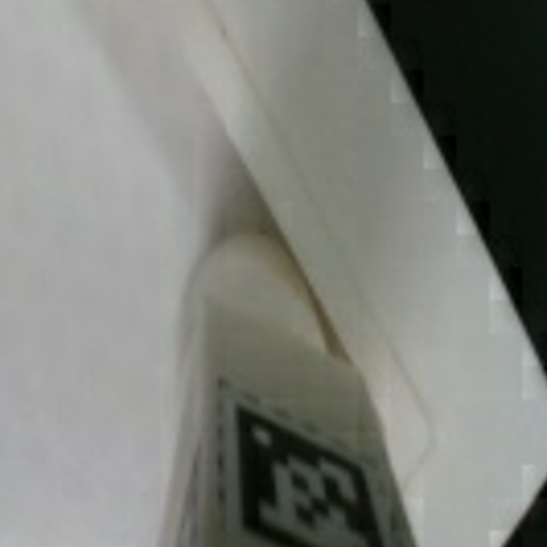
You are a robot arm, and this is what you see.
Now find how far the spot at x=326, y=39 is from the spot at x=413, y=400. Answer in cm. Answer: 4.4 centimetres.
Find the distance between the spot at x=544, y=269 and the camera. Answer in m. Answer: 0.159 metres.
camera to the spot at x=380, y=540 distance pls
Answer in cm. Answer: 8.7 centimetres.
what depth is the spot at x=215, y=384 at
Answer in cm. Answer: 9.7 centimetres.
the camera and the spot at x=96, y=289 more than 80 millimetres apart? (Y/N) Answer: Y.
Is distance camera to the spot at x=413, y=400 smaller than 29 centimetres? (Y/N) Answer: Y.
